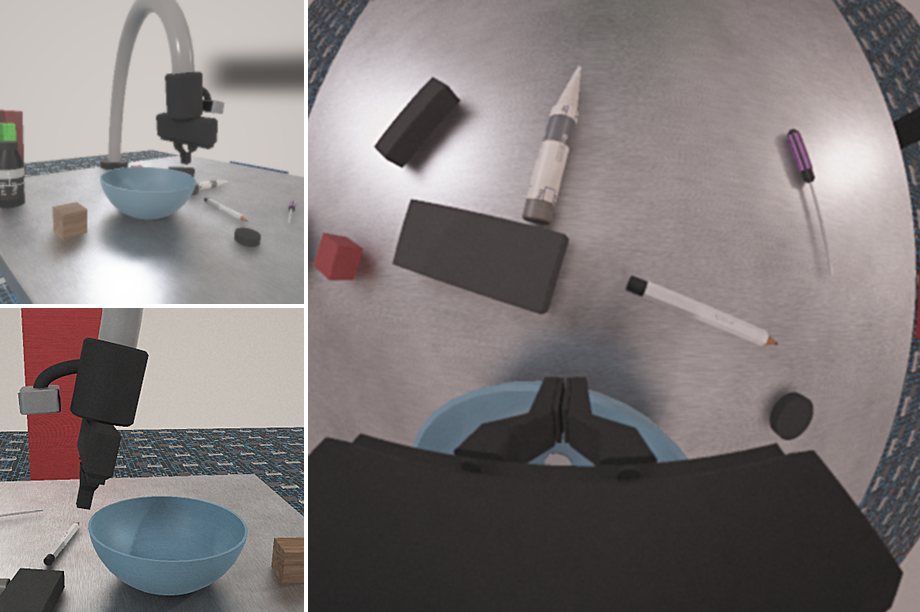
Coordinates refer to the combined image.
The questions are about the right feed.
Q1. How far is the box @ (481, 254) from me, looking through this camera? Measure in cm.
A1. 15.7

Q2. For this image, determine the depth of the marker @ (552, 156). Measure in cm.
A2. 15.6

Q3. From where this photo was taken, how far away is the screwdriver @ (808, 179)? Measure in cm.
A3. 17.0

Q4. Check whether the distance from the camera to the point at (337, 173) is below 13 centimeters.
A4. no

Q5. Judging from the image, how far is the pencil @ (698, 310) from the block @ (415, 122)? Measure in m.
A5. 0.239

